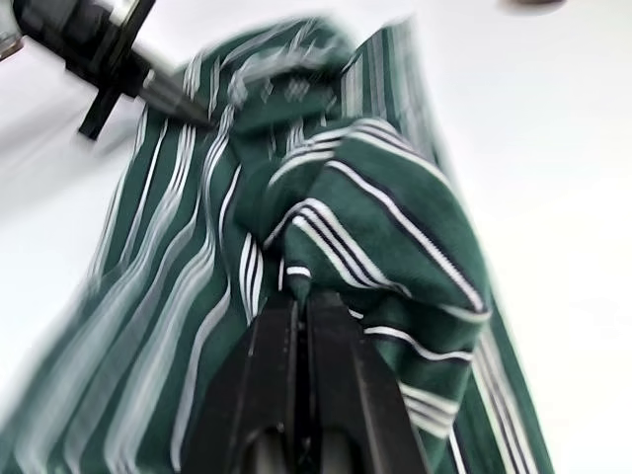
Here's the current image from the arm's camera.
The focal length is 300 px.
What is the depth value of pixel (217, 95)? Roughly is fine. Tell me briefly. In camera coordinates, pixel (217, 95) has a depth of 0.25 m.
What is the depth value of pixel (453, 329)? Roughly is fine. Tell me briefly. In camera coordinates, pixel (453, 329) has a depth of 0.09 m.
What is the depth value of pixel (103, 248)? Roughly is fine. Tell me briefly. In camera coordinates, pixel (103, 248) has a depth of 0.21 m.
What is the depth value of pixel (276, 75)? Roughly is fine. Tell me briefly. In camera coordinates, pixel (276, 75) has a depth of 0.25 m.
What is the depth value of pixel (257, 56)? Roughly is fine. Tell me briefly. In camera coordinates, pixel (257, 56) has a depth of 0.26 m.
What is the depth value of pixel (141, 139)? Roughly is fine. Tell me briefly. In camera coordinates, pixel (141, 139) has a depth of 0.25 m.
